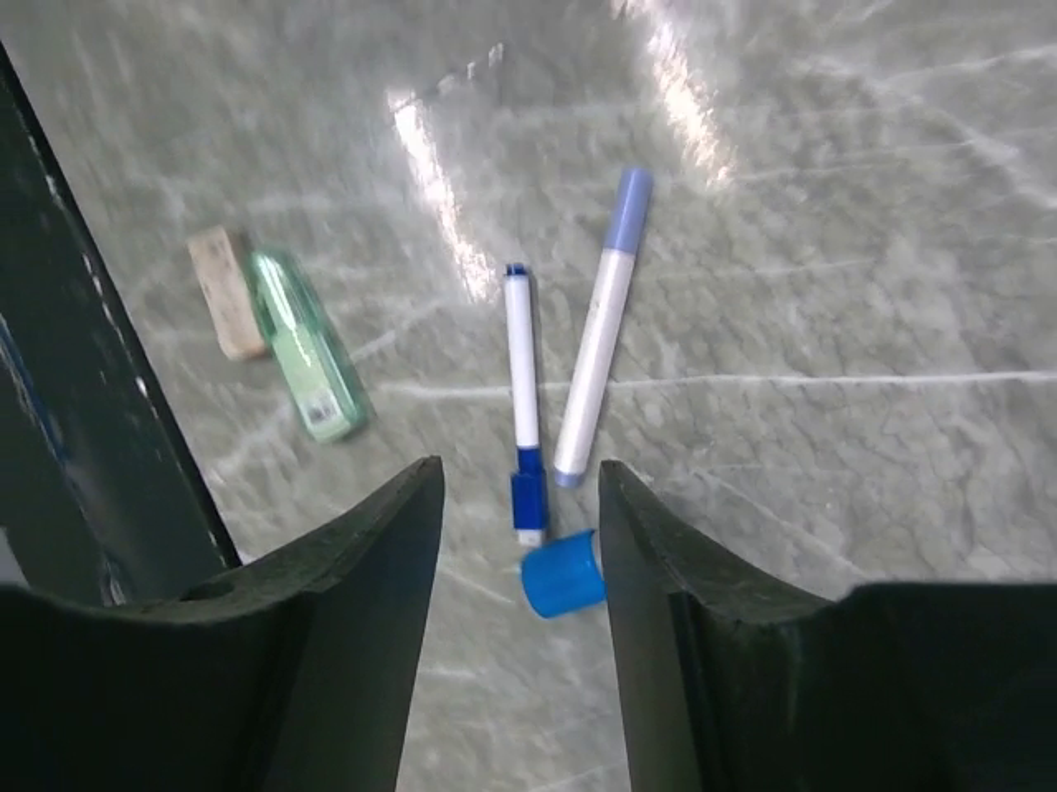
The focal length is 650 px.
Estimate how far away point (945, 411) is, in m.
0.230
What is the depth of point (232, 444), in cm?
29.9
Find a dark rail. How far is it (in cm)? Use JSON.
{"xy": [85, 411], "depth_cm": 31.2}
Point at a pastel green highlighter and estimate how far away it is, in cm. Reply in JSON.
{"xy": [308, 345], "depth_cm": 27.0}
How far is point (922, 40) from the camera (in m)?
0.217
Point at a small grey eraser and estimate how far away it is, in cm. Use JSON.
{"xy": [223, 294], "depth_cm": 27.7}
